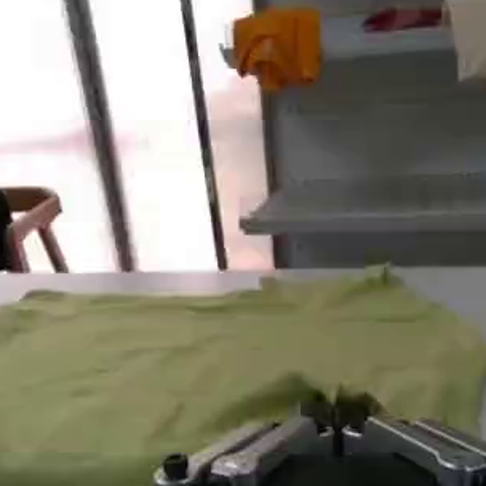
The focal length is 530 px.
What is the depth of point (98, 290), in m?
0.662
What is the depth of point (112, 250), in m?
2.059
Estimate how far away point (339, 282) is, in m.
0.592
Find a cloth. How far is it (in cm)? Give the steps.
Position in the image: (275, 37)
Endpoints: (234, 49), (320, 49)
Apparent size = 320 - 234 = 86 px
Actual size: about 18.2 cm
Depth = focal length * actual size / apparent size = 530 * 18.2 / 86 = 112.2 cm
